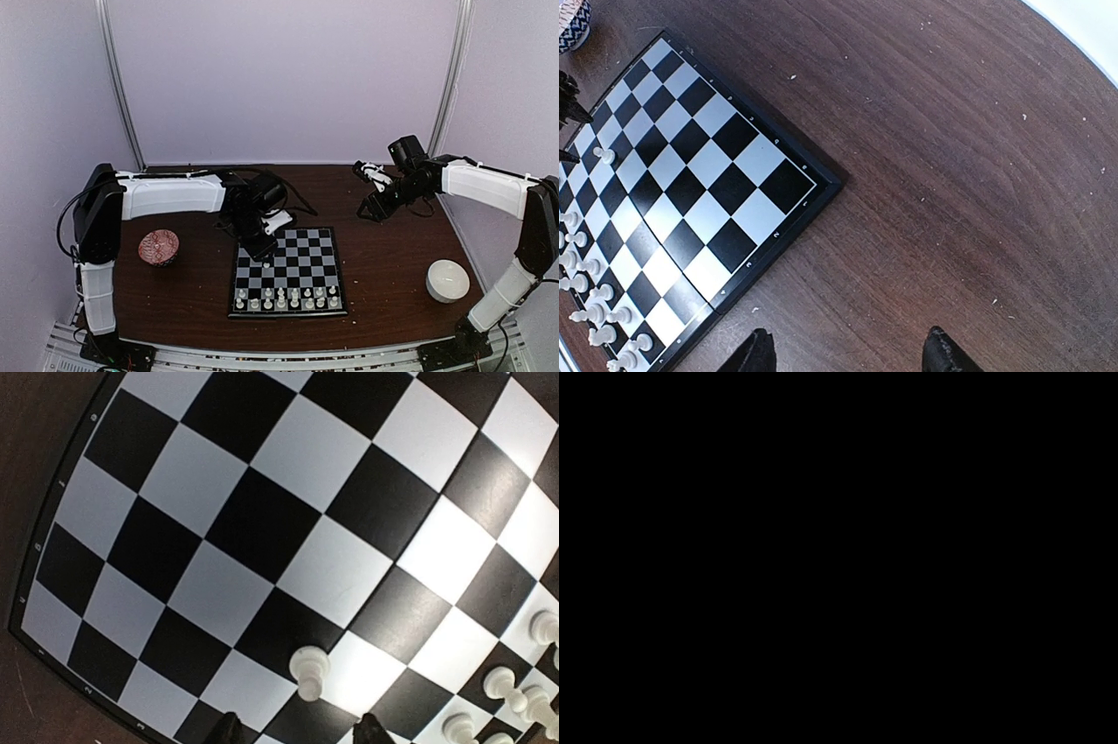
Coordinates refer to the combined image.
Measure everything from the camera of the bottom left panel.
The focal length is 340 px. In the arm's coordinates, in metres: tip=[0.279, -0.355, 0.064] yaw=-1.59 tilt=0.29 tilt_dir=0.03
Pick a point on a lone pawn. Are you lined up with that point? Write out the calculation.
Lone pawn: pixel (309, 673)
Going straight down, the gripper lands at: (299, 703)
Gap right in the image ≈ 0.004 m
Gap up in the image ≈ 0.008 m
Image right, in the arm's axes = (cos(yaw), sin(yaw)) = (cos(-1.59), sin(-1.59)) = (-0.019, -1.000)
Image up, in the arm's axes = (-sin(yaw), cos(yaw)) = (1.000, -0.019)
Move = gap right × image right + gap up × image up = 0.004 × (-0.019, -1.000) + 0.008 × (1.000, -0.019) = (0.008, -0.004) m
New position = tip + move = (0.279, -0.355) + (0.008, -0.004) = (0.287, -0.359) m
Distance to move = √(0.008² + (-0.004)²) = 0.009 m
Lined up (within 0.02 m)? 0.009 < 0.02, so yes
